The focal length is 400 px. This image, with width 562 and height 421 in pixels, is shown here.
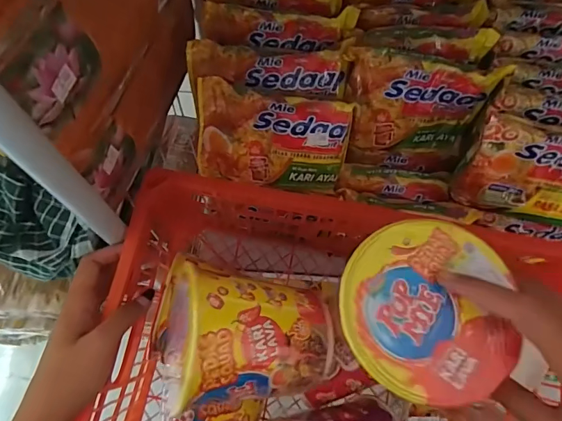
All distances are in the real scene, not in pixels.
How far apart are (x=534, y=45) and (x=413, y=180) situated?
6.76 inches

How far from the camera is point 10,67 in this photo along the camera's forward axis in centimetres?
19.5

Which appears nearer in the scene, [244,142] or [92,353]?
[92,353]

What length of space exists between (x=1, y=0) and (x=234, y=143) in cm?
21.5

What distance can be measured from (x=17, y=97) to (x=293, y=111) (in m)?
0.219

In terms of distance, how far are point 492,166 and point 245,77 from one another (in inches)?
9.65

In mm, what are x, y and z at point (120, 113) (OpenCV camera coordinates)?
(-128, -77, 312)

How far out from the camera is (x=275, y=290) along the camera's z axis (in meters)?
0.301

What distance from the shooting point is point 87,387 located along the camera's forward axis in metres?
0.278

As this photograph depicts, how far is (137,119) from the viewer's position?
13.29 inches

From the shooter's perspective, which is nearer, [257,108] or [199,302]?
[199,302]

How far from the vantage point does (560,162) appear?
14.08 inches

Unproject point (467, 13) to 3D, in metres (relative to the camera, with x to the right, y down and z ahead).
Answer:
(0.190, -0.201, 0.409)

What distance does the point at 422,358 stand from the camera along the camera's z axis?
0.741 ft

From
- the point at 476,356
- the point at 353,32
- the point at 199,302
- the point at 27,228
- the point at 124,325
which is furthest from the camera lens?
the point at 353,32

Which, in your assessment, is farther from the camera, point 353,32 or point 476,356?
point 353,32

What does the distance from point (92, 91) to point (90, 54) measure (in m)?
0.024

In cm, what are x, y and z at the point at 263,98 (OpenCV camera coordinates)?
(-1.6, -10.1, 35.8)

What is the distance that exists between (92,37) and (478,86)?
330mm

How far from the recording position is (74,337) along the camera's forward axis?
0.275m

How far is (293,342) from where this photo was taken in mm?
281

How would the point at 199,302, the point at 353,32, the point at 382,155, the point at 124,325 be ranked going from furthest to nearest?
the point at 382,155 > the point at 353,32 > the point at 124,325 > the point at 199,302

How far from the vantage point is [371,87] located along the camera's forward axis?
1.269ft
